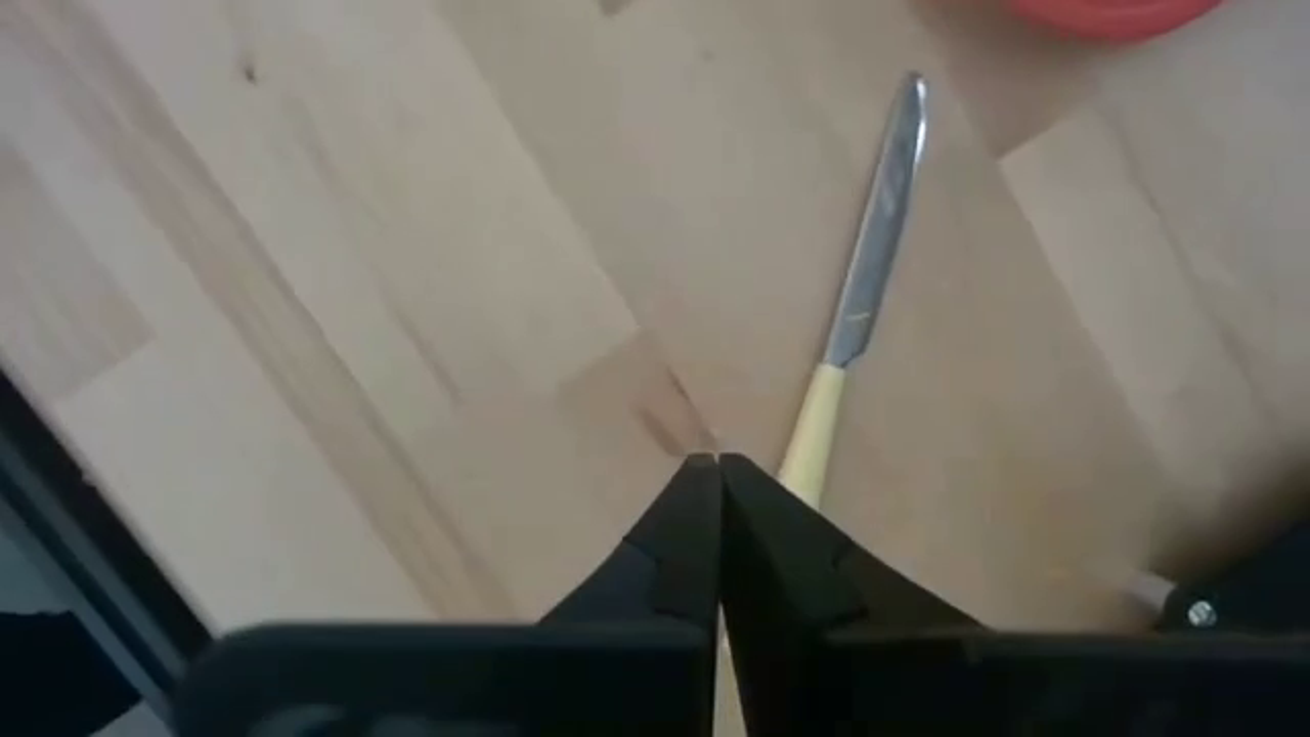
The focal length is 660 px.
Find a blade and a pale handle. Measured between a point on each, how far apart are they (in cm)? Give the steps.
Blade: at (907, 123), depth ≈ 23.2 cm
Pale handle: at (803, 471), depth ≈ 24.3 cm
Gap across the image ≈ 12.9 cm
Depth gap = 24.3 − 23.2 = 1.1 cm
Total distance = √(gap across the image² + depth gap²) = √(12.9² + 1.1²) = 12.9 cm
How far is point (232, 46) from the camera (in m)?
0.215
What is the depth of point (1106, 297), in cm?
24.4
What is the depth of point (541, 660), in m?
0.033
